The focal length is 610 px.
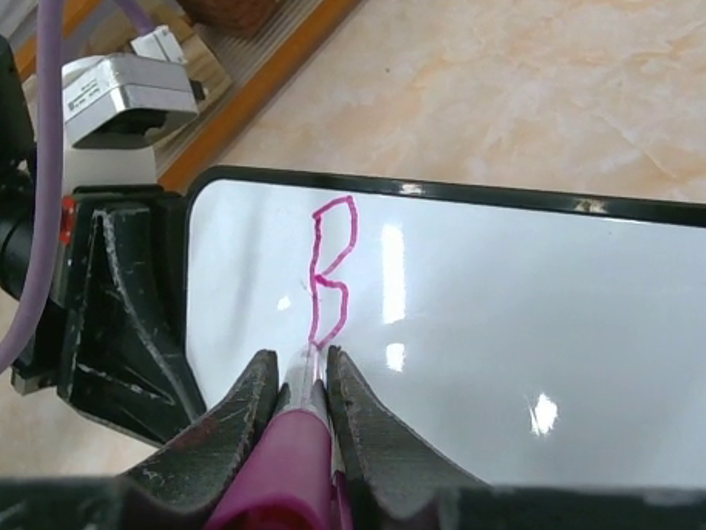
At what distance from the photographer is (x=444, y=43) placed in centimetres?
49.3

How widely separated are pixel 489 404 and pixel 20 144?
0.799 ft

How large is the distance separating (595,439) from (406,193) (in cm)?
9.0

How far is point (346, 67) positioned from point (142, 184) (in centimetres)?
29.5

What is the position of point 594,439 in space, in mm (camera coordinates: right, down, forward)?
(66, 48, 167)

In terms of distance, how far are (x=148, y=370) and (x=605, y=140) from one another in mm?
309

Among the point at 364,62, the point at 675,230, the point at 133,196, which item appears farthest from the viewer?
the point at 364,62

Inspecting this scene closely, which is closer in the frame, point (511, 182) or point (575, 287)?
point (575, 287)

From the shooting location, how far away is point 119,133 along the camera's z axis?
0.243 m

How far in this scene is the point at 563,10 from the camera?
0.459 meters

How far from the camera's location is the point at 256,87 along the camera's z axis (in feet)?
1.762

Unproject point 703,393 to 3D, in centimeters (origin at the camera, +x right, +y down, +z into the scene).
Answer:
(8.7, 3.2, 15.2)

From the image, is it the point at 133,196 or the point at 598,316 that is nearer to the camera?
the point at 598,316

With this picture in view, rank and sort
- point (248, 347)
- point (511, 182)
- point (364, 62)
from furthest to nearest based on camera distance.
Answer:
point (364, 62) → point (511, 182) → point (248, 347)

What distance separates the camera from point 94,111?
0.747 feet

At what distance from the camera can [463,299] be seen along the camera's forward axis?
7.31 inches

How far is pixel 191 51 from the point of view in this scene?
1.697ft

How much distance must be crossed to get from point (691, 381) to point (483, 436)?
0.060m

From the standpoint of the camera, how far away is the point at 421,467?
8.2cm

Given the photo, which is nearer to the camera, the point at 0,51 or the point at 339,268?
the point at 339,268

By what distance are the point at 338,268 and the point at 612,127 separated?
26.7 cm

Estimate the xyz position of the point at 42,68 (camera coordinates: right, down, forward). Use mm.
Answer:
(-90, -57, 171)

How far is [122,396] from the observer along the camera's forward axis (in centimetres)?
27.2
